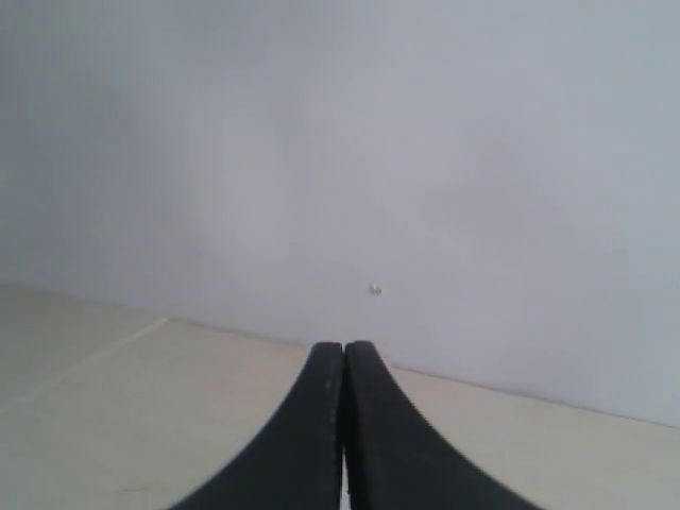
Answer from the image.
Query: So is pixel [276, 346] further from the camera than 1.4 m, would you say?
Result: No.
Query: Looking at this photo, what's the depth of pixel [343, 49]? Give it in m.
Result: Approximately 0.63 m.
Query: is pixel [186, 408] further away than 1.3 m from cam
Result: No.
Query: How far is pixel [491, 338] located from pixel [438, 379]? Give it in m.
Result: Approximately 0.11 m.
Query: Tell which is farther away: pixel [137, 373] or pixel [491, 338].
Result: Pixel [137, 373].
